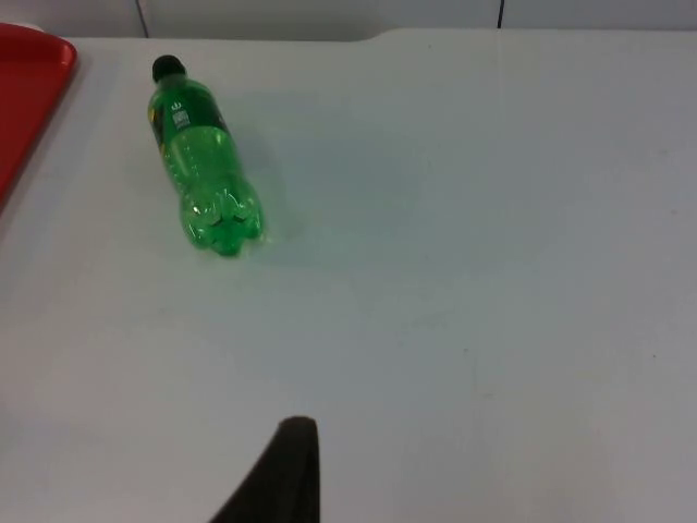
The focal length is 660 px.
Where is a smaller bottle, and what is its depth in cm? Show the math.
Position in the image: (202, 163)
Endpoints: (166, 170), (233, 141)
Span in pixels = √((233 − 166)² + (170 − 141)²) = 73 px
Actual span ≈ 5.9 cm
Depth = focal length × actual span ÷ span in pixels = 660 × 5.9 ÷ 73 = 53.3 cm
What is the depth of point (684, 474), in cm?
40.5
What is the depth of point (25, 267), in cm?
52.9
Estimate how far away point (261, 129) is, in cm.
63.1
